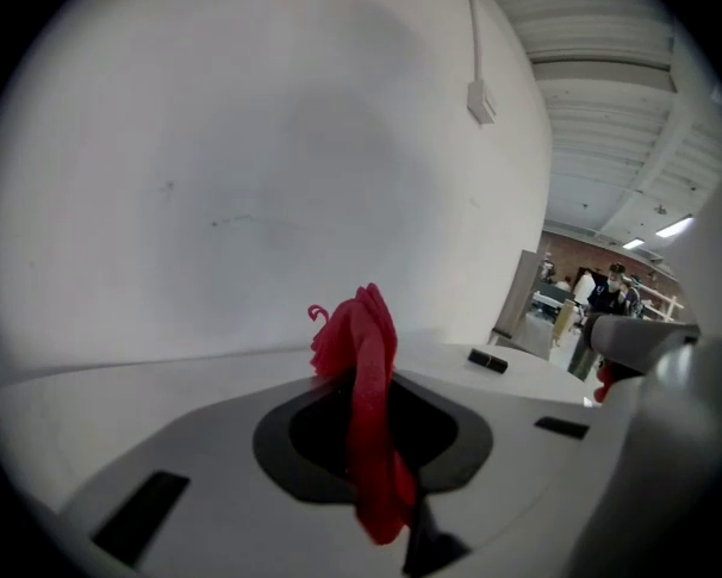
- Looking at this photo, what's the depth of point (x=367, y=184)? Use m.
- 0.225 metres
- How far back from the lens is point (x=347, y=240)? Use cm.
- 24.4 centimetres
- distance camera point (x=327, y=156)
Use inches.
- 7.2 inches
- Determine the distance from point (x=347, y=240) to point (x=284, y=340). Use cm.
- 17.1 centimetres
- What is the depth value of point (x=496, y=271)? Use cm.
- 66.6 centimetres
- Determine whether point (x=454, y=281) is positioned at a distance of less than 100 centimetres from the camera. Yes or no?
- yes
